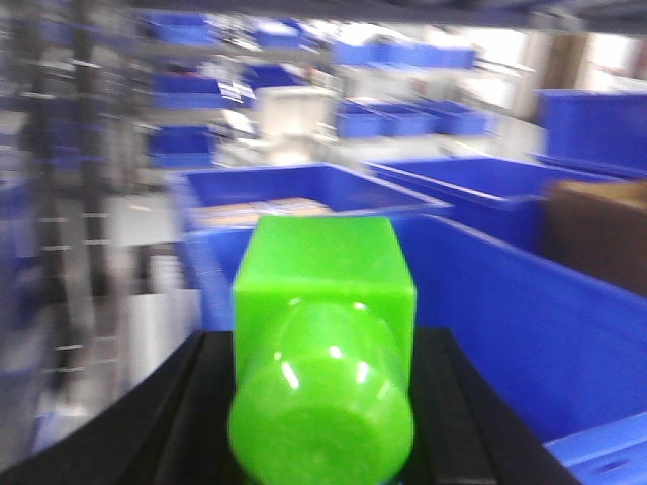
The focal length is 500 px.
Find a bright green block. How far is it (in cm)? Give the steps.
Location: (324, 274)
Opposite edges: (234, 349), (412, 351)
Size in pixels = √((412 - 234)² + (351 - 349)²) = 178 px
Actual size ≈ 3.3 cm
Distance = focal length · actual size / size in pixels = 500 · 3.3 / 178 = 9.3 cm
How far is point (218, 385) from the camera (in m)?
0.097
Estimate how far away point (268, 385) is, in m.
0.081
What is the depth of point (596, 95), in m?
1.094
